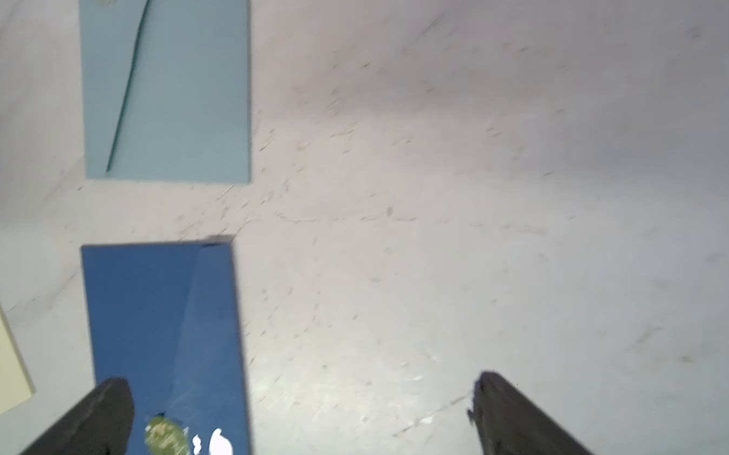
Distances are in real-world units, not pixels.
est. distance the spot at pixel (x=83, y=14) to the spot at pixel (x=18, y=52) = 6.1 centimetres
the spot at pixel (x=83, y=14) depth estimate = 18.2 centimetres
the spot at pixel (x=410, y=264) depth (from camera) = 18.3 centimetres
